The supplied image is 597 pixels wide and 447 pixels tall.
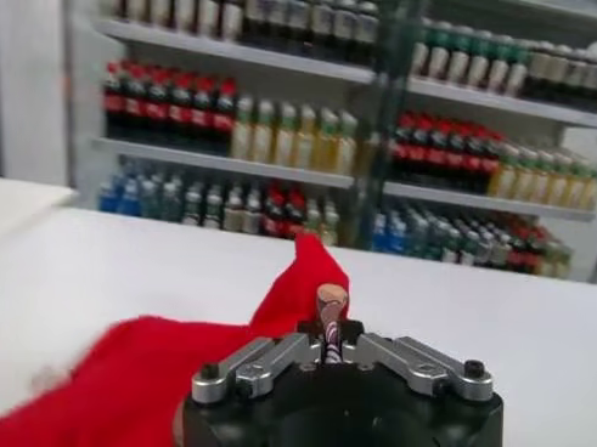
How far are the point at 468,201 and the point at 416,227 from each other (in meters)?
0.210

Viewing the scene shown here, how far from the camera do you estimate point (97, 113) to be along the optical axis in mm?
1326

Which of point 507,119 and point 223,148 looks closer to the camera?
point 223,148

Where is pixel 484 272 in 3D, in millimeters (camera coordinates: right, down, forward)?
(300, 79, 640)

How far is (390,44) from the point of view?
1229 mm

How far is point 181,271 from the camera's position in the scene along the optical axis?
49.1 centimetres

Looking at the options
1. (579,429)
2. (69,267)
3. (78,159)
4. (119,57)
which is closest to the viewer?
(579,429)

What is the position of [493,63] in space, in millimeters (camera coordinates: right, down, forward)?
(671, -550, 1373)

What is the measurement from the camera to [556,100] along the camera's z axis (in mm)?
1449

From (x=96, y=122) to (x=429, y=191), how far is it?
117.0 centimetres

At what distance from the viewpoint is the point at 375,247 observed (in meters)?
1.519

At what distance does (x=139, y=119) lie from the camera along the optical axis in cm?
133.3

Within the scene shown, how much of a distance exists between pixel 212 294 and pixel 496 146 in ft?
4.398

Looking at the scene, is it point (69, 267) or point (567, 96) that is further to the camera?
point (567, 96)

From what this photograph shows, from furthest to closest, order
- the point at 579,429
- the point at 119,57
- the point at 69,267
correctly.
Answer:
the point at 119,57 → the point at 69,267 → the point at 579,429

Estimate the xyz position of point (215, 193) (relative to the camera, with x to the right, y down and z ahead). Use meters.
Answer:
(-0.304, -0.109, 1.483)

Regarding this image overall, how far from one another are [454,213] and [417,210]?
0.626 ft

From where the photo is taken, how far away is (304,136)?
4.547 feet

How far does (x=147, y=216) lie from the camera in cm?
142.7

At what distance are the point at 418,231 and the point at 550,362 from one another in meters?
1.084

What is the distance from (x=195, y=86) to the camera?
4.377ft

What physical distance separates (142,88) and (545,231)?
1.656m

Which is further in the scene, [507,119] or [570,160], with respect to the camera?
[507,119]
